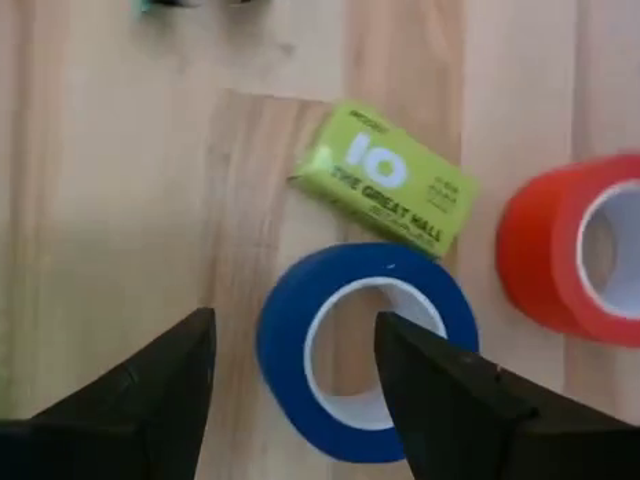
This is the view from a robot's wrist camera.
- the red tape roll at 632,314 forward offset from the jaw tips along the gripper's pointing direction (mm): 23
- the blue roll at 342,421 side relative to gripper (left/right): right
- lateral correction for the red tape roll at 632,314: right
